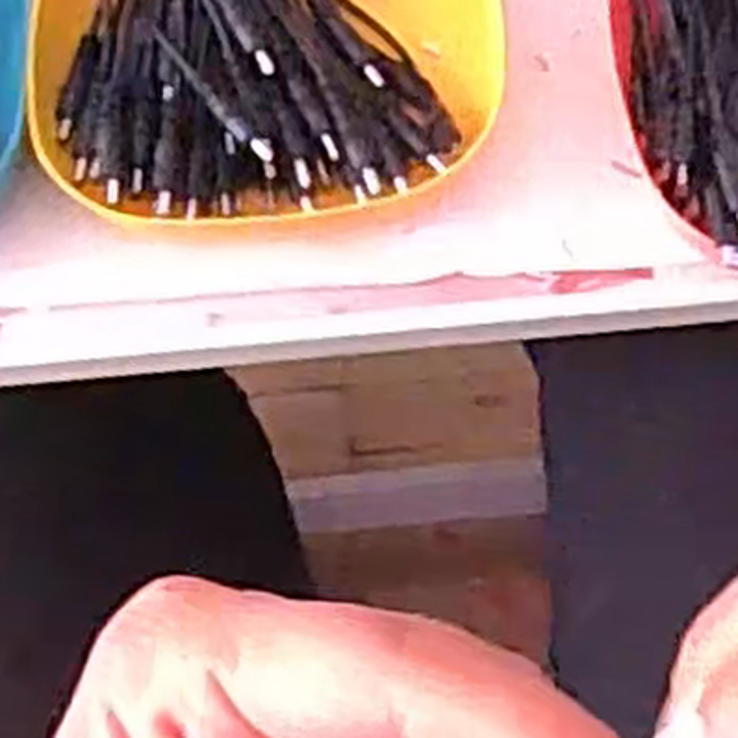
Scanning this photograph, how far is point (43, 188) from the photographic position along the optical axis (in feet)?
1.321

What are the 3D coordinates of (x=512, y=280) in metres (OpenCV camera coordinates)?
(0.042, -0.026, 0.409)

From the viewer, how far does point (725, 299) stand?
406mm

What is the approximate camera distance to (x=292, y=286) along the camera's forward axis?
40.0 centimetres

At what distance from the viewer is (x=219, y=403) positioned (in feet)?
2.060

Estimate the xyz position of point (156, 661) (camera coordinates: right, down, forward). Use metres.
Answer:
(-0.031, 0.043, 0.214)

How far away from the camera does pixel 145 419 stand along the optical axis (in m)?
0.604

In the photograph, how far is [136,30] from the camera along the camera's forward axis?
418mm

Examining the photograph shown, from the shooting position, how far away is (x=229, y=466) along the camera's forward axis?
63.2 centimetres

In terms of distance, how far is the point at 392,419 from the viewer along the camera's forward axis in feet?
3.127

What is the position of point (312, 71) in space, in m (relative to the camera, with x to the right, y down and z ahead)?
(-0.017, -0.087, 0.412)

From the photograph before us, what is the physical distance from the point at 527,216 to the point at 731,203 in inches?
2.63

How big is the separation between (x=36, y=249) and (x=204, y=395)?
0.220m

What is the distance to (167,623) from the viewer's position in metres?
0.218

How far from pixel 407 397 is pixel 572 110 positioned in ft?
1.772

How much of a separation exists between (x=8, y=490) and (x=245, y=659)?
15.76 inches

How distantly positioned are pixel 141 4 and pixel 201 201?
0.230ft
